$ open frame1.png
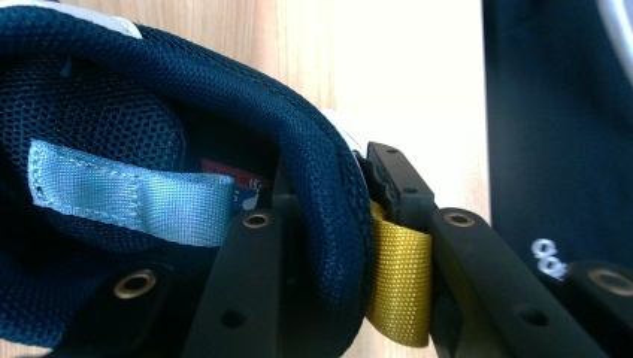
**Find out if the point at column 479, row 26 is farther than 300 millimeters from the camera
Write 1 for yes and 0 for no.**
0

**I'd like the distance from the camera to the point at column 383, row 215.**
90 millimeters.

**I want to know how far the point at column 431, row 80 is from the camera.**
185 millimeters.

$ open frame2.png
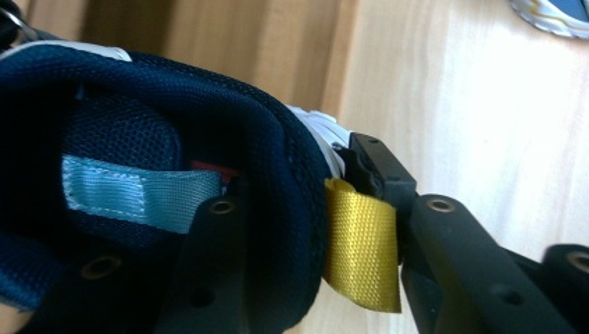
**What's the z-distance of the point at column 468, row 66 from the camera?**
316 millimeters.

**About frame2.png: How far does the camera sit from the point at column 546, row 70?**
298 millimeters.

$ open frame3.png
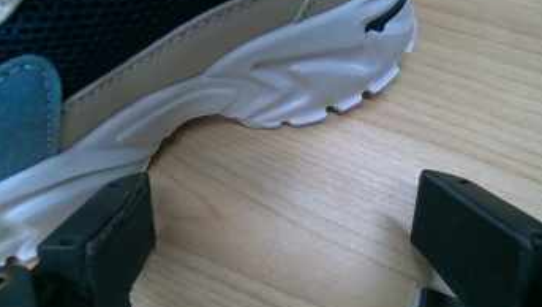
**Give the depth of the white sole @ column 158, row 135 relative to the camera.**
105 millimeters.

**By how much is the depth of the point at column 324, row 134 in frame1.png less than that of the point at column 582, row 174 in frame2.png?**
196 millimeters.

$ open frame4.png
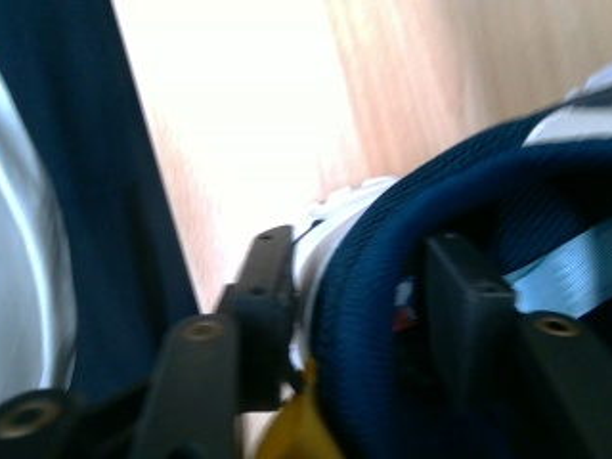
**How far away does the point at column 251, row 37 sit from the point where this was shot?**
171 millimeters.

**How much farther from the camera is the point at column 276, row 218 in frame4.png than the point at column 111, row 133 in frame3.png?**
79 millimeters.

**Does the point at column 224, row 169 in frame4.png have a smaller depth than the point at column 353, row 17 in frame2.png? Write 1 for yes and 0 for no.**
1

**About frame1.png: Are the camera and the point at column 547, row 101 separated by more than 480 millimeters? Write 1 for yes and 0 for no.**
0

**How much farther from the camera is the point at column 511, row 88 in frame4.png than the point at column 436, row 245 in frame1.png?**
81 millimeters.

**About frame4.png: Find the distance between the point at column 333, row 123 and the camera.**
168 millimeters.

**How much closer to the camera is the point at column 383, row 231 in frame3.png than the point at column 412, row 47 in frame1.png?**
77 millimeters.

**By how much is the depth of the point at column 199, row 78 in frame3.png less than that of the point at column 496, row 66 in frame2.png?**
211 millimeters.

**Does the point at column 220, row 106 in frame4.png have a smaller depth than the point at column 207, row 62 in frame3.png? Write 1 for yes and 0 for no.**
0

